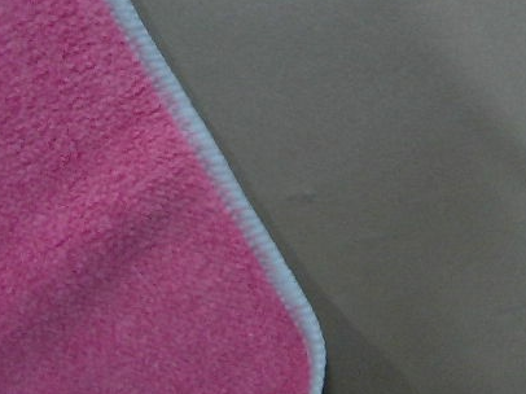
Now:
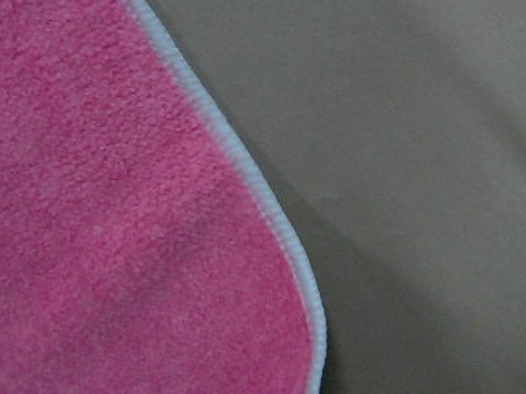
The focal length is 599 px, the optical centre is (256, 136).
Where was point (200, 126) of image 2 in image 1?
[161, 108]
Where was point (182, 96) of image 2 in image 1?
[143, 74]
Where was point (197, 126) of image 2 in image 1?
[158, 108]
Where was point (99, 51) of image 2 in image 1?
[55, 20]
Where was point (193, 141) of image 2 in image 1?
[153, 125]
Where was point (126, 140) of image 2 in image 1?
[78, 120]
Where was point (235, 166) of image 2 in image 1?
[198, 154]
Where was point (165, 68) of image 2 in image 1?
[126, 42]
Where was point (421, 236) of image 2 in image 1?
[400, 242]
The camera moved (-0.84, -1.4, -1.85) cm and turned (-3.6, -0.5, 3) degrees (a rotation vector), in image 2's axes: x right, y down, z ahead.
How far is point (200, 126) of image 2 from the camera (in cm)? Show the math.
Match in image 1: (161, 108)
Lens distortion: small
Without the rotation = (161, 108) rotated by (3.6, 0.5, -3) degrees = (164, 75)
Parallax in y = 75 - 126 = -51 px
Pixels from centre = 75 - 136 = -61 px
Depth = (focal length * move down - pixels from centre * move ahead) / parallax = (599 * (-1.4) - (-61) * (-1.85)) / (-51) = (-838.6 - 112.85) / (-51) = -951.45 / (-51) = 18.7 cm
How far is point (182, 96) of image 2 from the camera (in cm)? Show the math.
Match in image 1: (143, 74)
Lens distortion: small
Without the rotation = (143, 74) rotated by (3.6, 0.5, -3) degrees = (143, 42)
Parallax in y = 42 - 96 = -54 px
Pixels from centre = 42 - 136 = -94 px
Depth = (focal length * move down - pixels from centre * move ahead) / parallax = (599 * (-1.4) - (-94) * (-1.85)) / (-54) = (-838.6 - 173.9) / (-54) = -1012.5 / (-54) = 18.8 cm
